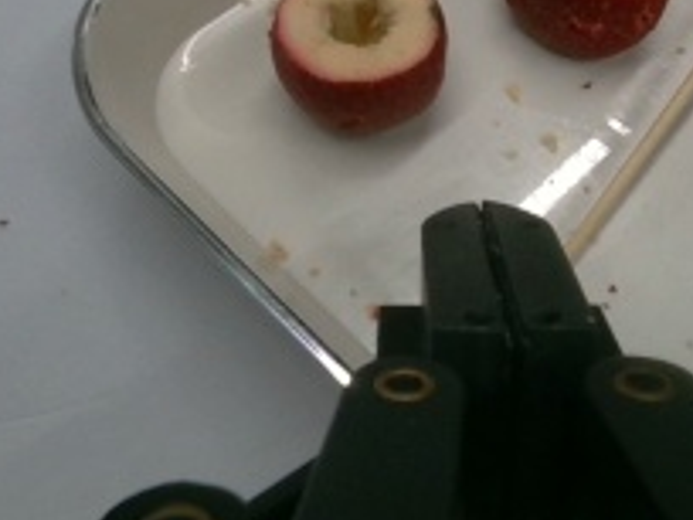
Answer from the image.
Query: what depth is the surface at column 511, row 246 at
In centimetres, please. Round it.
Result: 9
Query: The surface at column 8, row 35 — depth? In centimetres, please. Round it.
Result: 14
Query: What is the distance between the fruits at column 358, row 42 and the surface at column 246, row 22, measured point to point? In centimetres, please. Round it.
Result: 3
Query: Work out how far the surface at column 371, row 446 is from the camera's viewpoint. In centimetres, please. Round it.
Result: 6
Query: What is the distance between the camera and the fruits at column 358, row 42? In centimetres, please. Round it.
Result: 12
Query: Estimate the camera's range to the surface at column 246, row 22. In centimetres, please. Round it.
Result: 14
